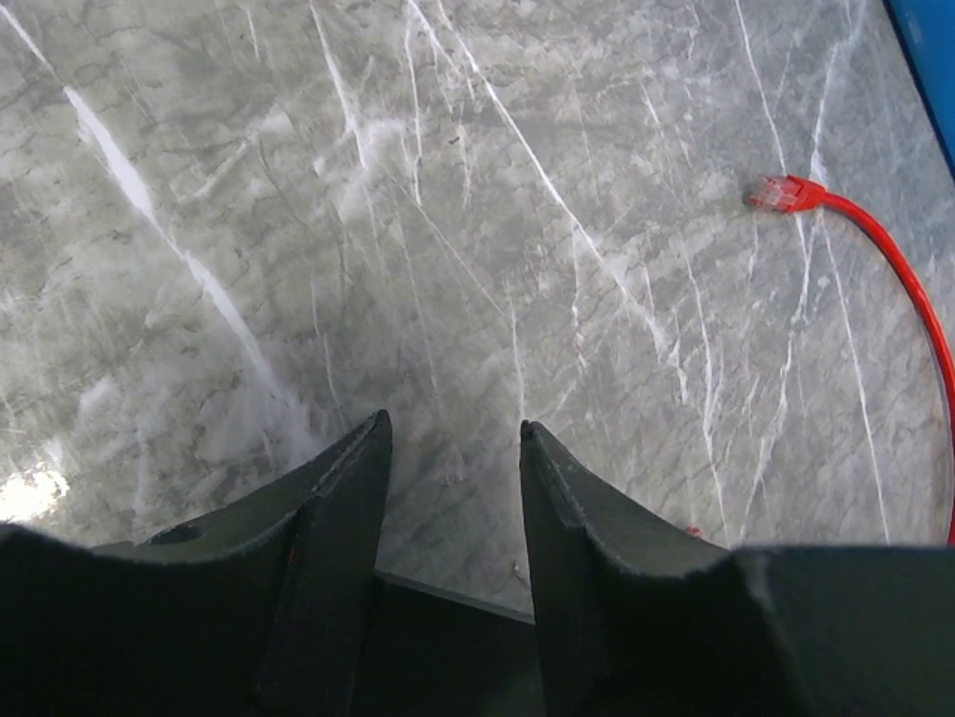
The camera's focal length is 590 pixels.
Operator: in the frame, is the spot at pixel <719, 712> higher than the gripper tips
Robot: Nope.
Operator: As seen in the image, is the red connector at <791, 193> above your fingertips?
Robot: Yep.
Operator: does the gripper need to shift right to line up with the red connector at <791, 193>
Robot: Yep.
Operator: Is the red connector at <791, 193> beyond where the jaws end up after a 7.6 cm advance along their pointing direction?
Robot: Yep.
